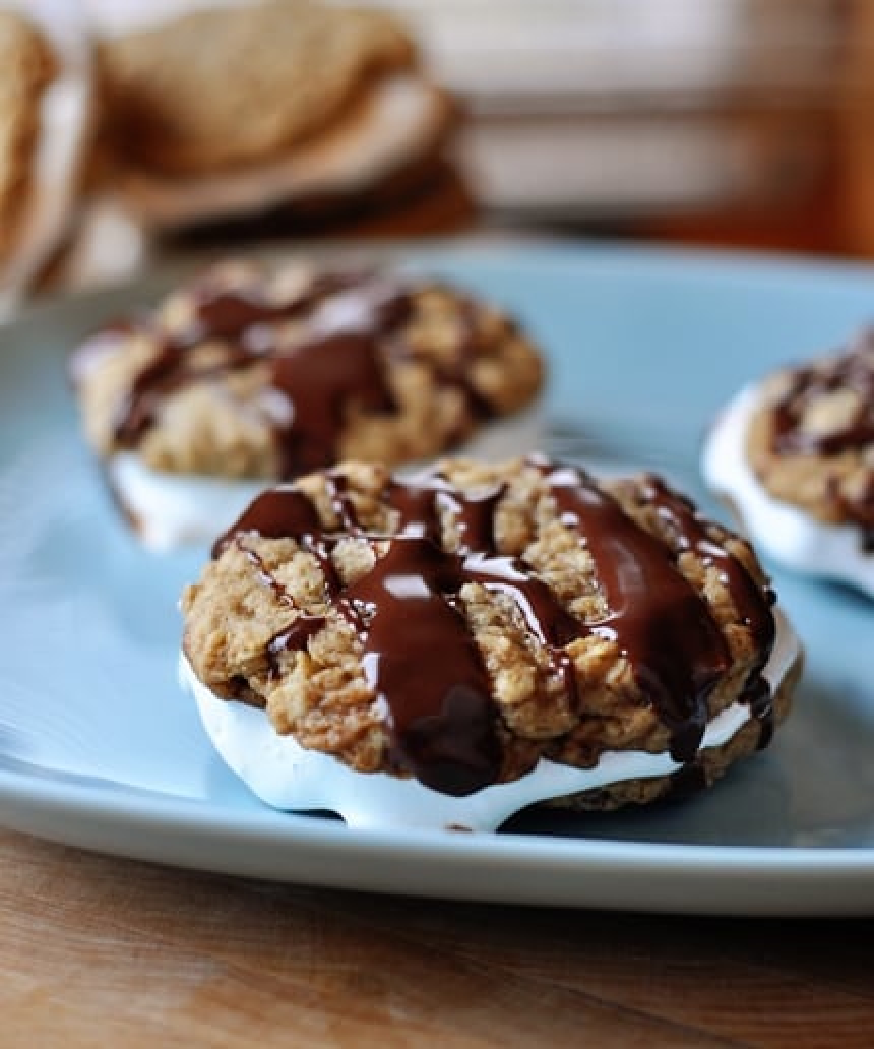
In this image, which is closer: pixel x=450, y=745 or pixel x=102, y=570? pixel x=450, y=745
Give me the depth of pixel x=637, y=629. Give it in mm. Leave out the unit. 286
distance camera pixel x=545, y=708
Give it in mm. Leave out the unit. 278
